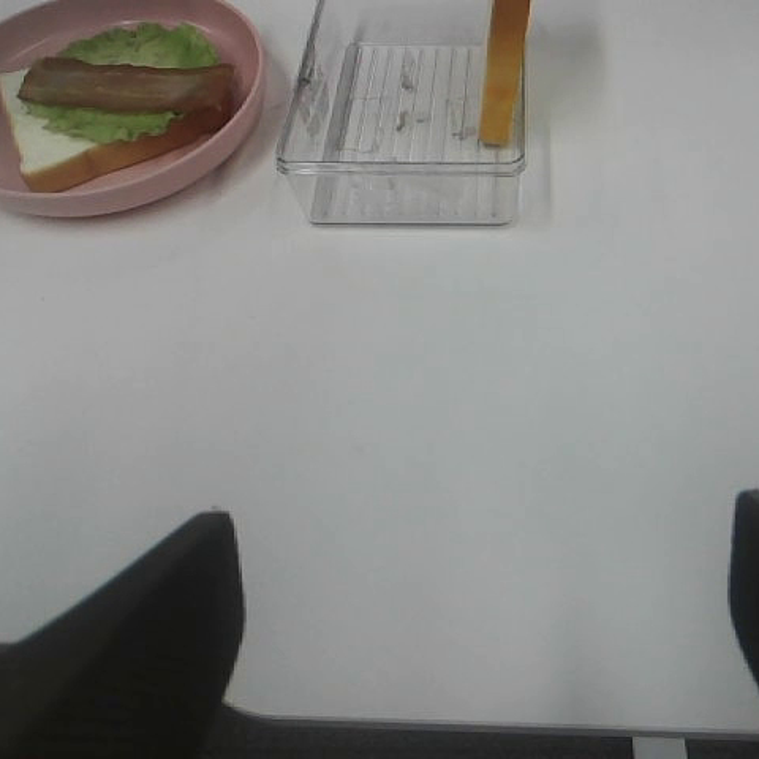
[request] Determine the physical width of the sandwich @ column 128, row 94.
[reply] Roughly 0.127 metres.
